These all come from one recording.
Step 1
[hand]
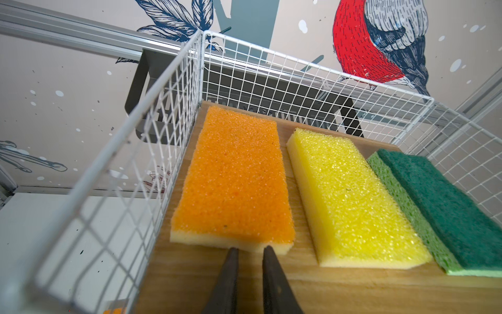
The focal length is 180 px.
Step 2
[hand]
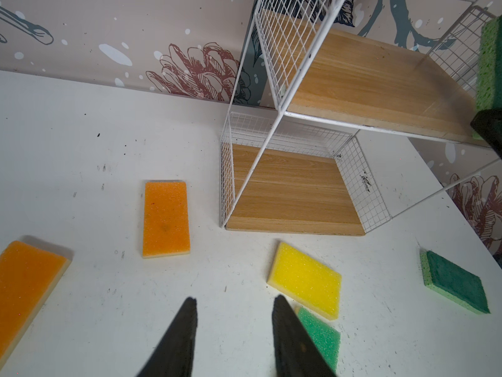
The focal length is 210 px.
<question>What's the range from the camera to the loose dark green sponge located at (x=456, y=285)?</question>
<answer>Around 17.8 inches.</answer>
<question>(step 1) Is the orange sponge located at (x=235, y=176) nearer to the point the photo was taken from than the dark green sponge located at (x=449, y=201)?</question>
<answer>Yes.</answer>
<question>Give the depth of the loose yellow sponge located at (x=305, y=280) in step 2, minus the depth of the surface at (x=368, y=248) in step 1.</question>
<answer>9.7 inches.</answer>
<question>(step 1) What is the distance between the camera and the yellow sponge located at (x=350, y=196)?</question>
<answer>Around 5.3 inches.</answer>
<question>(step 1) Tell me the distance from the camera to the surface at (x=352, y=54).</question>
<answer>Around 15.1 inches.</answer>
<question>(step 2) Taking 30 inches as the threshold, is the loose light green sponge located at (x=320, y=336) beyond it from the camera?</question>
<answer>No.</answer>
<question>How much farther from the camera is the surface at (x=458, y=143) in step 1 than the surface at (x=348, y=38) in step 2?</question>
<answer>7.9 inches.</answer>
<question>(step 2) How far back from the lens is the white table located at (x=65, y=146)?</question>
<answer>Around 13.7 inches.</answer>
